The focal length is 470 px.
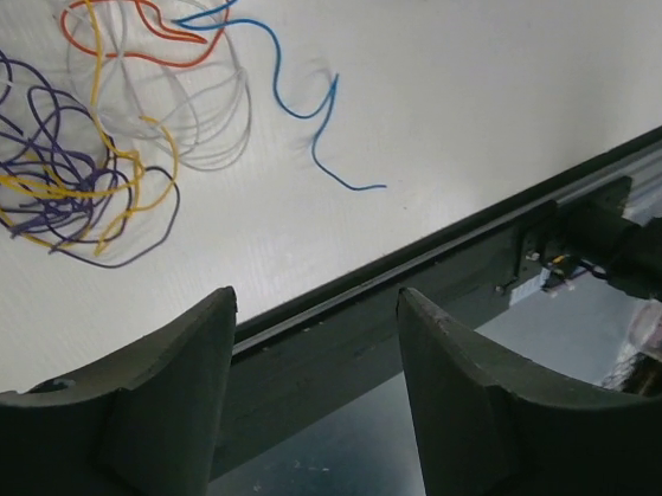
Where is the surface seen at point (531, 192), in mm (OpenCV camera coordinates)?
(216, -60, 505)

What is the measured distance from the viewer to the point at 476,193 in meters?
0.45

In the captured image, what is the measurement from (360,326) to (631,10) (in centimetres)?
40.1

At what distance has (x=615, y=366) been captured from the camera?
93.0 cm

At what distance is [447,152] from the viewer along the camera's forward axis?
0.41 metres

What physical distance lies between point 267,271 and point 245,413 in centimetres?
14.8

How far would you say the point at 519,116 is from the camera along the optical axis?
0.43 meters

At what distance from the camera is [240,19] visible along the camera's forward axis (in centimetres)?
26.3

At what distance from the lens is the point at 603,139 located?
52.9 cm

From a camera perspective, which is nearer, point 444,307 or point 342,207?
point 342,207

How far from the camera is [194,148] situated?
0.938 ft

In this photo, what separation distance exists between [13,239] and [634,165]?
66.9cm

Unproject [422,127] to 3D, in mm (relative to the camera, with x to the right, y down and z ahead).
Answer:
(74, -98, 377)

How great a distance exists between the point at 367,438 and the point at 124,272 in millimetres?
378

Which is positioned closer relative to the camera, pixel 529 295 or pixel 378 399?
pixel 378 399

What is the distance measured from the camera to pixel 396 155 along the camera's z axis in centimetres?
37.6

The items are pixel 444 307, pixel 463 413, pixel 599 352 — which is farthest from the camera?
pixel 599 352

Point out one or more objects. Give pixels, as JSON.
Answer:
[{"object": "cables", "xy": [56, 173]}]
